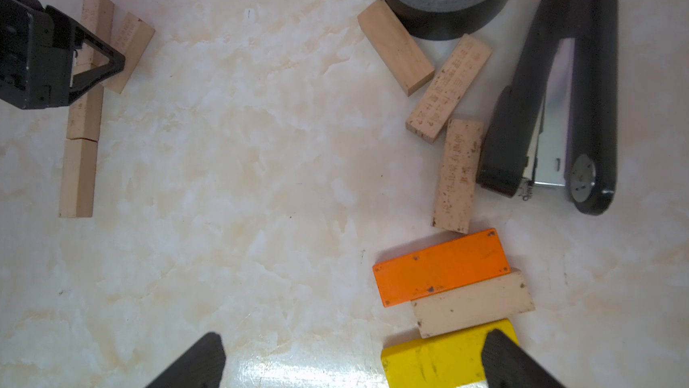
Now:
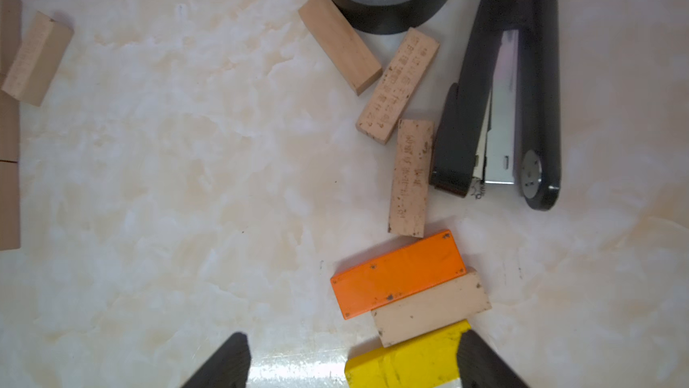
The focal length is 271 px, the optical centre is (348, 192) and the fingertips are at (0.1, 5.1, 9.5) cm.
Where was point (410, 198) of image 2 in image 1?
[456, 195]
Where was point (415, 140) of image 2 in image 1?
[464, 139]
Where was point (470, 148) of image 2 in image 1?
[521, 148]
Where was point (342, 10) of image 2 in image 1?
[399, 16]
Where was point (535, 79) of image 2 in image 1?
[591, 85]
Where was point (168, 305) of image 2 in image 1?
[216, 279]
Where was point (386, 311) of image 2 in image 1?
[426, 303]
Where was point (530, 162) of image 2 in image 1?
[582, 166]
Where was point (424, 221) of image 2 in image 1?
[469, 218]
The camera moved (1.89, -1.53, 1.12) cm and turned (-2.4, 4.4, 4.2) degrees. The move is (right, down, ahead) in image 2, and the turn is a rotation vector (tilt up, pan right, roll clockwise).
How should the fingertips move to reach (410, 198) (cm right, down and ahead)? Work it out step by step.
Match in image 1: (456, 195)
Lens distortion: small
With the camera's turn undone = (456, 195) rotated by (2.4, -4.4, -4.2) degrees = (432, 177)
Disparity in x = 432 − 410 = 22 px
Pixels from centre = 432 − 348 = 84 px
Depth = (focal length × move right − pixels from centre × move ahead) ÷ disparity = (271 × 1.89 − 84 × 1.12) ÷ 22 = (512.19 − 94.08) ÷ 22 = 418.11 ÷ 22 = 19.0 cm
Right of the camera = (x − centre x) × depth ÷ focal length = (410 − 348) × 19.0 ÷ 271 = 4.3 cm
Down from the camera = (y − centre y) × depth ÷ focal length = (198 − 192) × 19.0 ÷ 271 = 0.4 cm
From the fingertips = (right, down, depth) − fingertips = (4.3, 0.4, 19.0) − (0.1, 5.1, 9.5) = (4.2, -4.7, 9.5) cm
Between the fingers? no
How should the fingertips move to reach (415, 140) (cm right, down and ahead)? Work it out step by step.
Match in image 1: (464, 139)
Lens distortion: small
With the camera's turn undone = (464, 139) rotated by (2.4, -4.4, -4.2) degrees = (437, 121)
Disparity in x = 437 − 415 = 22 px
Pixels from centre = 437 − 348 = 89 px
Depth = (focal length × move right − pixels from centre × move ahead) ÷ disparity = (271 × 1.89 − 89 × 1.12) ÷ 22 = (512.19 − 99.68) ÷ 22 = 412.51 ÷ 22 = 18.8 cm
Right of the camera ≈ 4.7 cm
Down from the camera ≈ -3.4 cm
From the fingertips = (right, down, depth) − fingertips = (4.7, -3.4, 18.8) − (0.1, 5.1, 9.5) = (4.6, -8.5, 9.3) cm
Between the fingers? no
